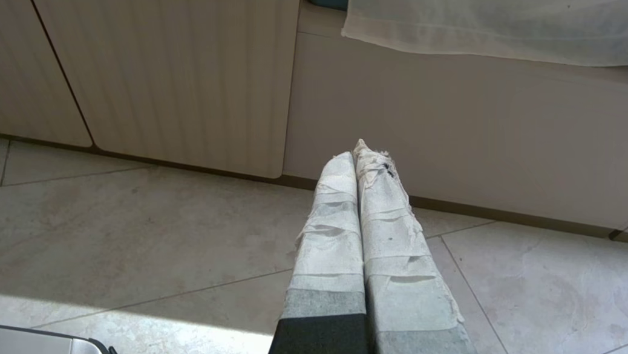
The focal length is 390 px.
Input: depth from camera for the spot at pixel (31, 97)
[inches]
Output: ~31.1 inches.
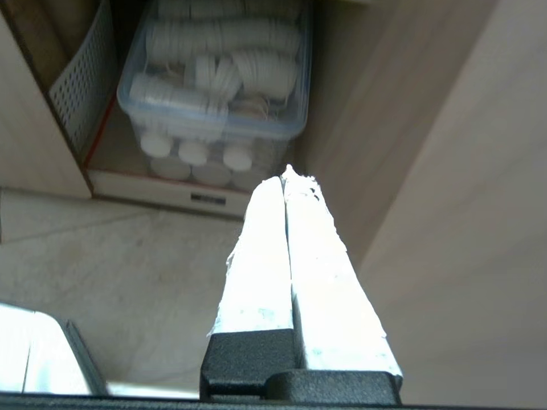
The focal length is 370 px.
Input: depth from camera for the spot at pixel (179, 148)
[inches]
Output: ~26.3 inches.
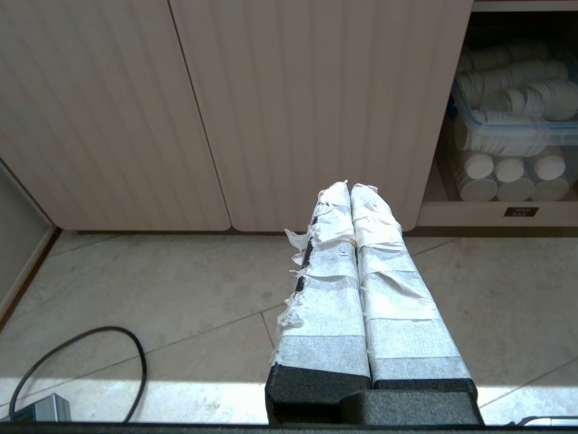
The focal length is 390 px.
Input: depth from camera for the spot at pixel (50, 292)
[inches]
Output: ~36.8 inches.
